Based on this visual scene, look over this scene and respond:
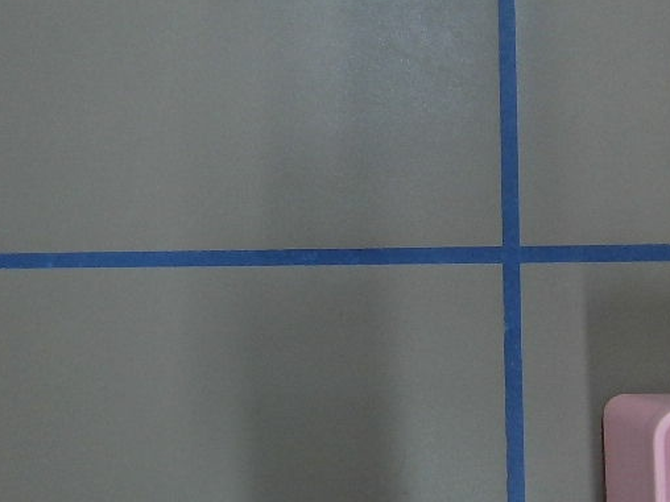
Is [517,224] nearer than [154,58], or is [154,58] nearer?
[517,224]

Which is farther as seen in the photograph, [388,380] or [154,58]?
[154,58]

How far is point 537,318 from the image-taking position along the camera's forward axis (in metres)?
0.354

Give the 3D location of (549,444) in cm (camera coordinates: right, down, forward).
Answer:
(12.3, 11.2, 34.7)

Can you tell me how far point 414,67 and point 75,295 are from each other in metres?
0.259

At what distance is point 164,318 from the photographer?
38.5cm

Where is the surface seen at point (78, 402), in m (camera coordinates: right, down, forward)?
(-0.162, 0.096, 0.388)

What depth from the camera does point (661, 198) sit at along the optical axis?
0.351m

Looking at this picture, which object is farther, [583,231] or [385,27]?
[385,27]

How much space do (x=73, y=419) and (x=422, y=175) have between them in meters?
0.267

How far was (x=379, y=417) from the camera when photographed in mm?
362

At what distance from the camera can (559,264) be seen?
0.355 m

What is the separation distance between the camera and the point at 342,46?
0.385m

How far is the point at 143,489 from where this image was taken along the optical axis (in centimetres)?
37.7

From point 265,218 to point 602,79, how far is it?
0.219m

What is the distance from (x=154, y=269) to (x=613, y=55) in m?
0.310

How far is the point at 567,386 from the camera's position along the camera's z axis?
0.349 m

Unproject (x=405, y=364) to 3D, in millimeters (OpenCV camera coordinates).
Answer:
(42, 68, 363)

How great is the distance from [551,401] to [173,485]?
23.3 centimetres

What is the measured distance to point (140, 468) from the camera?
0.378 meters

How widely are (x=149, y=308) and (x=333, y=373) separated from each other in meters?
0.123
